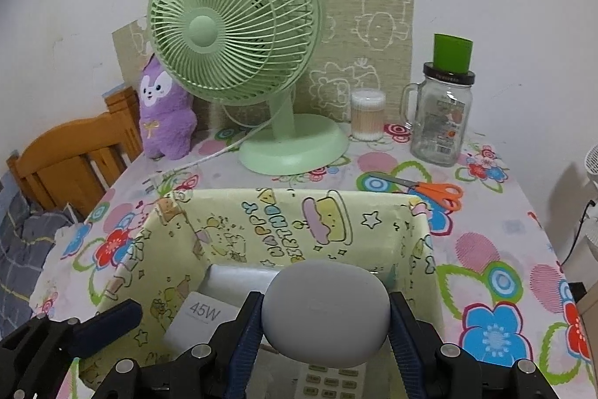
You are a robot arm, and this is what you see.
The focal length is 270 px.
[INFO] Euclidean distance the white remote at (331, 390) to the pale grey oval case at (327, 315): 0.084 m
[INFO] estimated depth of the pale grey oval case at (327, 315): 0.103 m
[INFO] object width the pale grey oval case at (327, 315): 0.053 m
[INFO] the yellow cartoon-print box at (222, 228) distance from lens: 0.204 m
